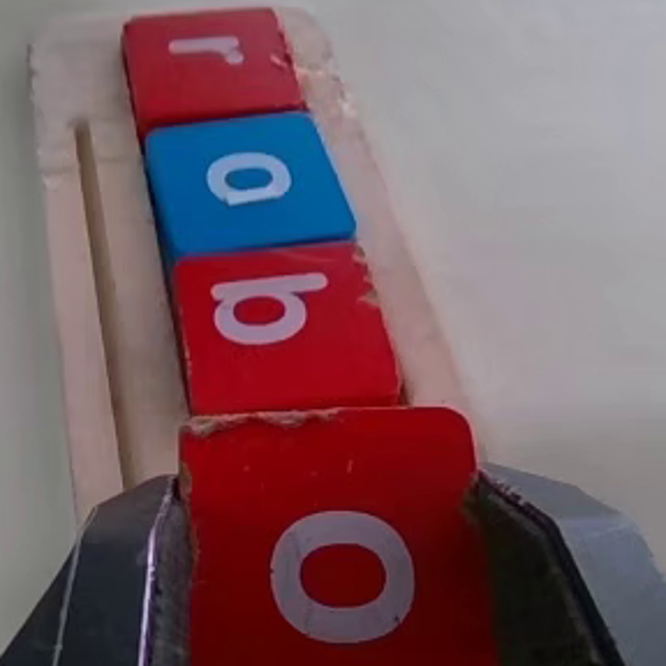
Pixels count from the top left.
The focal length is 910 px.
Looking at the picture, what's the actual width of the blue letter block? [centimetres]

3.2 centimeters

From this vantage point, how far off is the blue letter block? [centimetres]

15.6 centimeters

